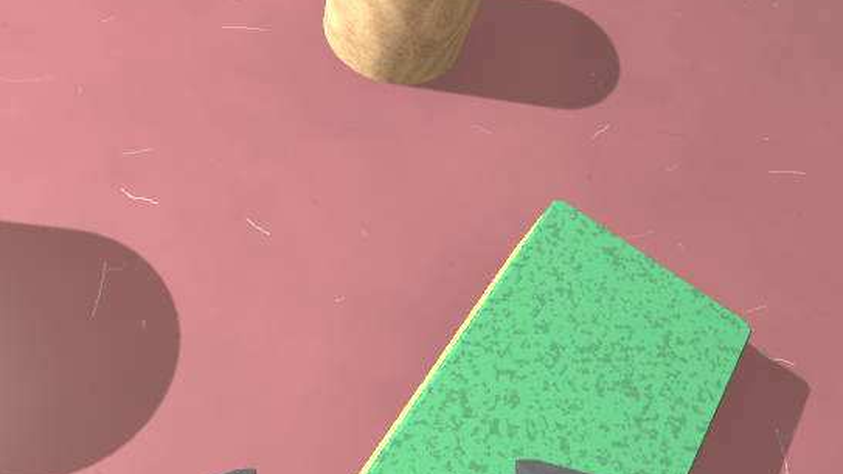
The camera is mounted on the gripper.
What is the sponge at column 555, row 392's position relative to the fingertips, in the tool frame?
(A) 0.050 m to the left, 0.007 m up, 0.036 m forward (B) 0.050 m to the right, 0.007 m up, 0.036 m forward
B

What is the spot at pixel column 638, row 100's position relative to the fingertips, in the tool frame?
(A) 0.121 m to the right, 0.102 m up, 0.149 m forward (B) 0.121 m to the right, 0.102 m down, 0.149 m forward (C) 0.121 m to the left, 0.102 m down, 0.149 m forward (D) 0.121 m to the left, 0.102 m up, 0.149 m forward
A

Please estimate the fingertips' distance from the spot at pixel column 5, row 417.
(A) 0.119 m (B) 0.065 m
A

